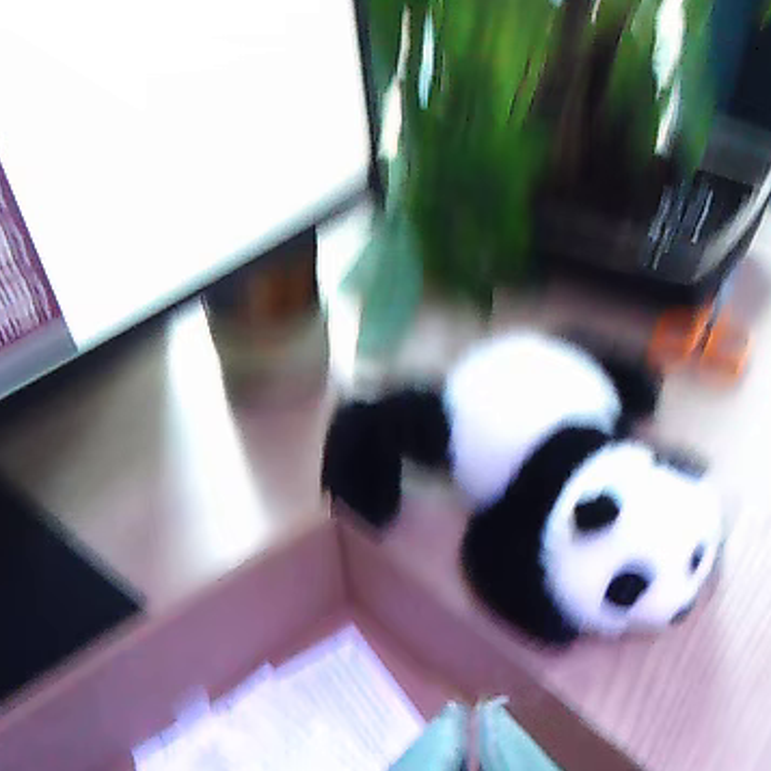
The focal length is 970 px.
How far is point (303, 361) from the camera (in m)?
0.515
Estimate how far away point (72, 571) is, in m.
0.435
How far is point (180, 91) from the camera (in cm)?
34.9
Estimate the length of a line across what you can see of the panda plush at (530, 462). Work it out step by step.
Actual size: about 15.1 cm
Edges: (422, 387), (702, 582)
Size in the image = sqrt((702 - 422)^2 + (582 - 387)^2) = 341 px
